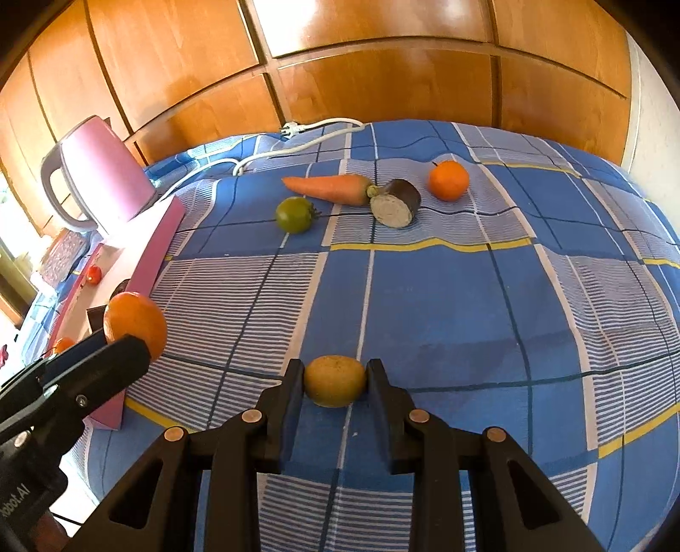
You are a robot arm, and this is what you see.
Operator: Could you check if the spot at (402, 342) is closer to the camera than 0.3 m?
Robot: yes
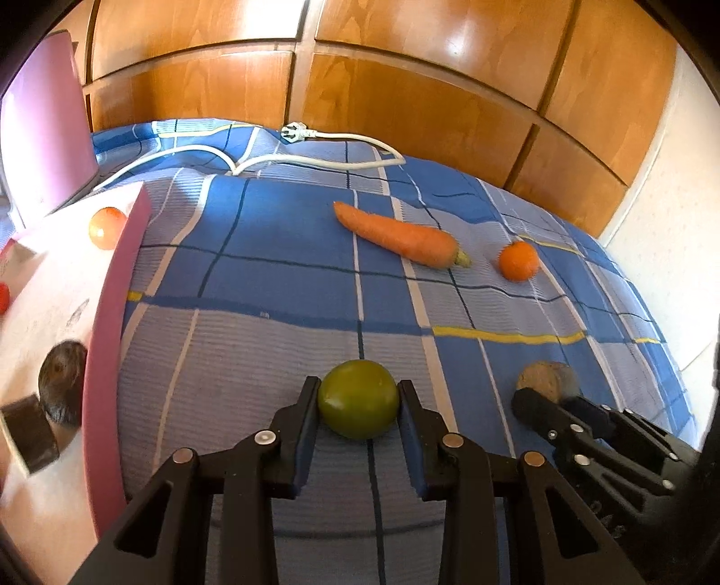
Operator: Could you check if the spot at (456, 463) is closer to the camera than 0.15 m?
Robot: yes
